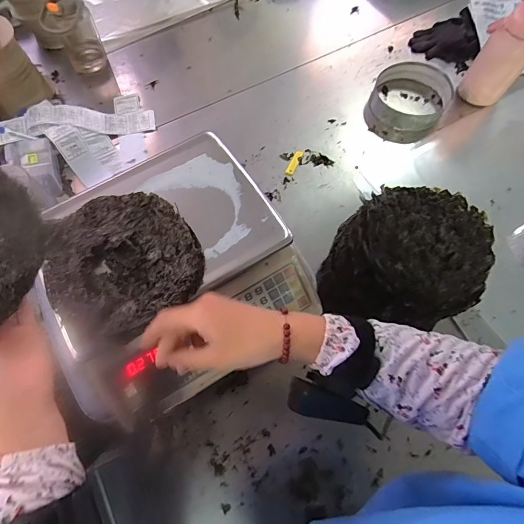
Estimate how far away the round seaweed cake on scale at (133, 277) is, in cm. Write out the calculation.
Endpoints: (42, 267), (205, 267)
Actual size ~ 21.1 cm
Size in the image = 205 - 42 = 163 px
Focal length ~ 370 px
Distance = focal length * actual size / size in the image = 370 * 21.1 / 163 = 47.9 cm
